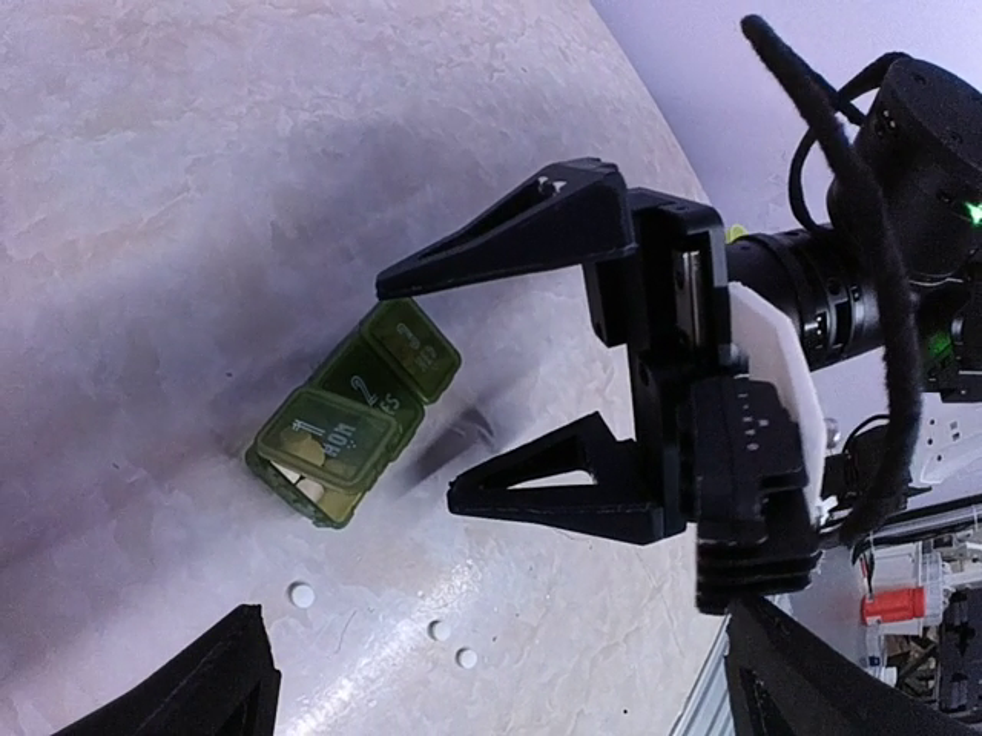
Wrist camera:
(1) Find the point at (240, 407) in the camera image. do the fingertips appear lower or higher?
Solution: In the camera image, the fingertips appear lower than the point at (240, 407).
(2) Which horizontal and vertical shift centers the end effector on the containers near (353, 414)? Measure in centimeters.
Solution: Translate 4.2 cm to the left and 0.6 cm up.
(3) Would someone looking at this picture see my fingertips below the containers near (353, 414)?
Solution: Yes.
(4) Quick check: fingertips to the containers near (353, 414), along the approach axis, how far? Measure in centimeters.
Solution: 7.3 cm along the approach axis.
